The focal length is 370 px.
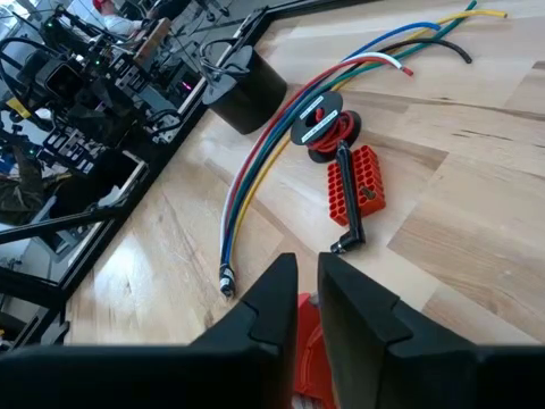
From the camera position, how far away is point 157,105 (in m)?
0.725

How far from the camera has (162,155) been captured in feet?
2.460

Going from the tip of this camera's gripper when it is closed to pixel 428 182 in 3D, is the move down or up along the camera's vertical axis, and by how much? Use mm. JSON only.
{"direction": "up", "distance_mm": 35}

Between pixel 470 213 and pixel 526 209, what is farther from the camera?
pixel 470 213

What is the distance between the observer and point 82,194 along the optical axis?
2375 mm

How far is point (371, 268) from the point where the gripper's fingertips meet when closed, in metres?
0.182

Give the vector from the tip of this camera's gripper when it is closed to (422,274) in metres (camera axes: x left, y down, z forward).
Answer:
(-0.090, 0.029, 0.136)

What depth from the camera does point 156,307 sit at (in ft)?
1.579

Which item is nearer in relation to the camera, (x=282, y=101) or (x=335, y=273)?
(x=335, y=273)

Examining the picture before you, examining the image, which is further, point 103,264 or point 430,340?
point 103,264

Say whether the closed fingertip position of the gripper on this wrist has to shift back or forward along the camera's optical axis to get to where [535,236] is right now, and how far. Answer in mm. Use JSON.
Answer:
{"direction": "forward", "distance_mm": 98}

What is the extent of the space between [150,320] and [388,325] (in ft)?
1.532

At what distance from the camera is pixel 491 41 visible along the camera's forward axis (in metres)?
0.304

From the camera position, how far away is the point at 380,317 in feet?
0.223

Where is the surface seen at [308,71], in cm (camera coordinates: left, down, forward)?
(-5.1, -18.9, 51.6)

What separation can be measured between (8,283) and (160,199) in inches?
13.41

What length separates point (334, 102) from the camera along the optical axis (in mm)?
363

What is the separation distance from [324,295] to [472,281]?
163 mm

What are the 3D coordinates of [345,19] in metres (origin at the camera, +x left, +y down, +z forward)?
(-0.103, -0.261, 0.512)

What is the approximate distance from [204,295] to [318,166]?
19.2cm

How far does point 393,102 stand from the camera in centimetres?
35.3

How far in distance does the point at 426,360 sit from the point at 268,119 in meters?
0.500

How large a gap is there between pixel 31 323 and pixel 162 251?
441 mm

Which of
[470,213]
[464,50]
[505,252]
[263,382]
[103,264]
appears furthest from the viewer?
[103,264]

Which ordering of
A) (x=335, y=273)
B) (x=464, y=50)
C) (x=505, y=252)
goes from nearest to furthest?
(x=335, y=273) < (x=505, y=252) < (x=464, y=50)

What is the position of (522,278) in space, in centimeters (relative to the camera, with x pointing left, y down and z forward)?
(-14.0, 4.1, 20.2)

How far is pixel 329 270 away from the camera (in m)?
0.096
